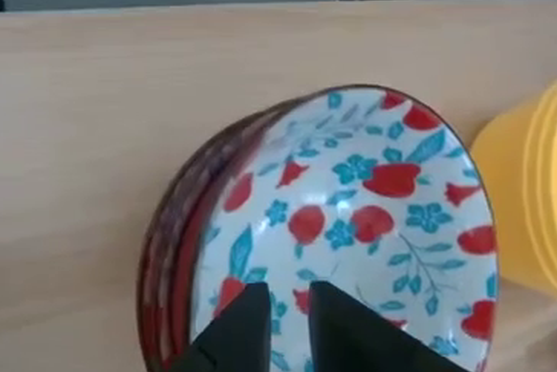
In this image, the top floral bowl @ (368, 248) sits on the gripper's right.
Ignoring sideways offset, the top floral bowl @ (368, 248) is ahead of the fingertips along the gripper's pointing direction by 7.1 cm.
